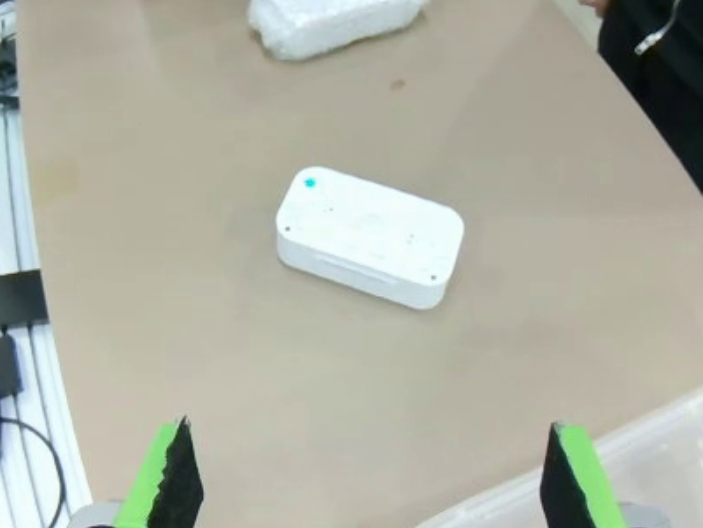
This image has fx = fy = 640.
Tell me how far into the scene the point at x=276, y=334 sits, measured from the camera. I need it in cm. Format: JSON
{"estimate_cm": 47.2}
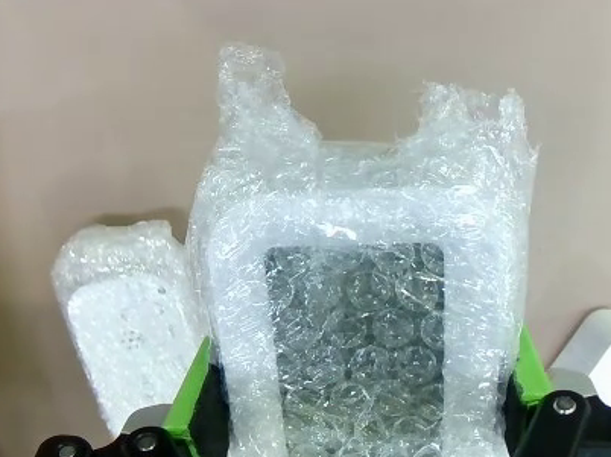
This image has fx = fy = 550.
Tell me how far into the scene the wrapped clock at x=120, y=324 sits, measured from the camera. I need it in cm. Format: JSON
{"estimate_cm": 29.0}
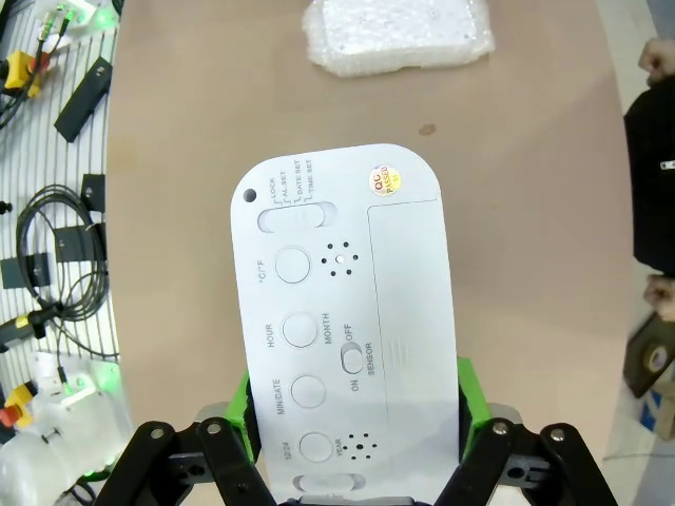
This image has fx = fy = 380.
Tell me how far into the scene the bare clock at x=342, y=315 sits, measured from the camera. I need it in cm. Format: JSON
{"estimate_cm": 11.1}
